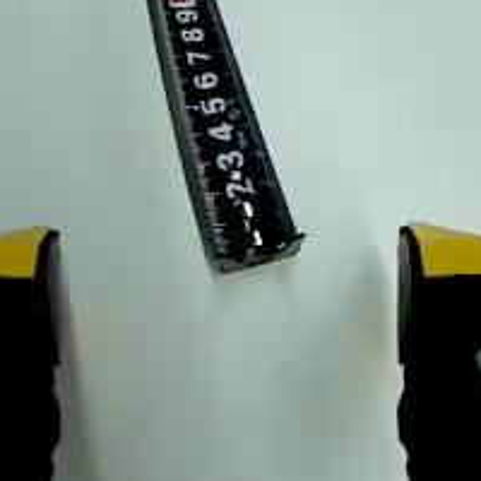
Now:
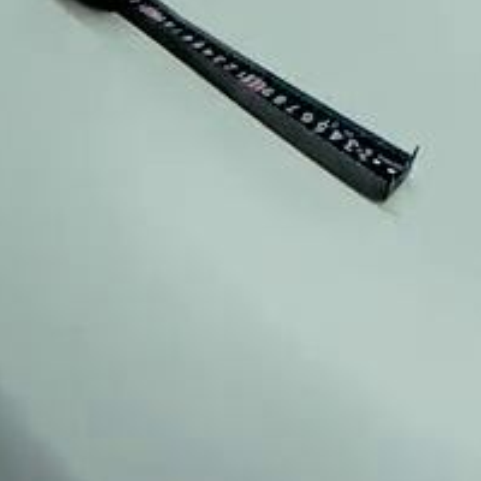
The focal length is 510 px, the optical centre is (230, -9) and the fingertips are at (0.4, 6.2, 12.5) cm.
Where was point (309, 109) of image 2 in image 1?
[218, 69]
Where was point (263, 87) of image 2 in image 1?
[187, 6]
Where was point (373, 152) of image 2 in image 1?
[250, 190]
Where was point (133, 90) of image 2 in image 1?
out of view
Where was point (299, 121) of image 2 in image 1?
[192, 77]
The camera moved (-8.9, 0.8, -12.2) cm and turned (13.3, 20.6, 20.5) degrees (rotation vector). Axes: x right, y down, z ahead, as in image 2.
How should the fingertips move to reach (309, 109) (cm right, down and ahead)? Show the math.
Same point in image 1: (218, 69)
Lens distortion: small
With the camera's turn undone = (218, 69) rotated by (-13.3, -20.6, -20.5) degrees = (77, 240)
Disparity in x = 77 - 309 = -232 px
Pixels from centre = 77 - 230 = -153 px
Depth = (focal length · move right - pixels from centre · move ahead) / disparity = (510 · (-8.9) - (-153) · (-12.2)) / (-232) = (-4539 - 1866.6) / (-232) = -6405.6 / (-232) = 27.6 cm
Right of the camera = (x - centre x) · depth / focal length = (309 - 230) · 27.6 / 510 = 4.3 cm
Down from the camera = (y - centre y) · depth / focal length = (109 - (-9)) · 27.6 / 510 = 6.4 cm
From the fingertips = (right, down, depth) - fingertips = (4.3, 6.4, 27.6) - (0.4, 6.2, 12.5) = (3.9, 0.2, 15.1) cm
Between the fingers? no
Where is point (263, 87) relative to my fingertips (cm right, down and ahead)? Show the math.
Same point in image 1: (187, 6)
Lens distortion: small
With the camera's turn undone = (187, 6) rotated by (-13.3, -20.6, -20.5) degrees = (18, 186)
Disparity in x = 18 - 263 = -245 px
Pixels from centre = 18 - 230 = -212 px
Depth = (focal length · move right - pixels from centre · move ahead) / disparity = (510 · (-8.9) - (-212) · (-12.2)) / (-245) = (-4539 - 2586.4) / (-245) = -7125.4 / (-245) = 29.1 cm
Right of the camera = (x - centre x) · depth / focal length = (263 - 230) · 29.1 / 510 = 1.9 cm
Down from the camera = (y - centre y) · depth / focal length = (87 - (-9)) · 29.1 / 510 = 5.5 cm
From the fingertips = (right, down, depth) - fingertips = (1.9, 5.5, 29.1) - (0.4, 6.2, 12.5) = (1.5, -0.7, 16.6) cm
Between the fingers? no
